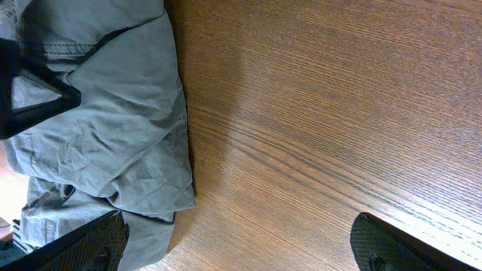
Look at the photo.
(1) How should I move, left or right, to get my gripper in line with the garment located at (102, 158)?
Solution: left
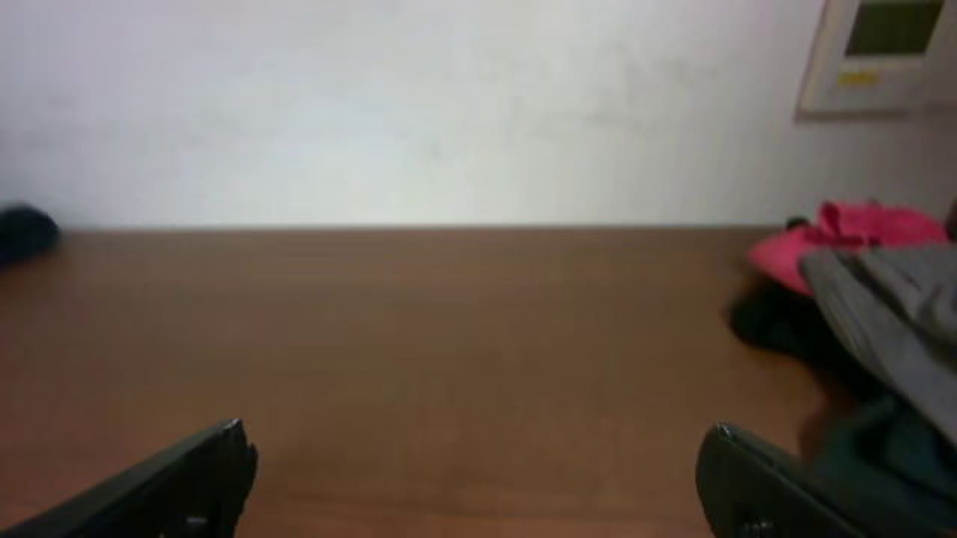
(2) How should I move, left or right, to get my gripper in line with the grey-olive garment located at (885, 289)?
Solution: right
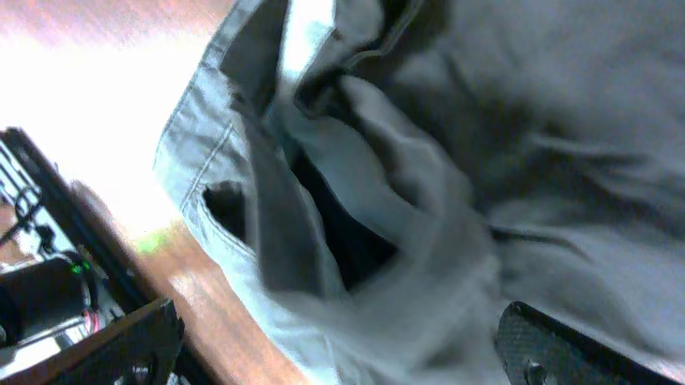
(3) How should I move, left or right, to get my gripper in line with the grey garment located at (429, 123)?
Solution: right
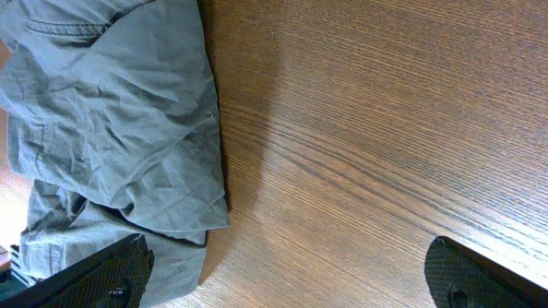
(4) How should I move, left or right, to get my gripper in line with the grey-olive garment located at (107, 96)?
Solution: left
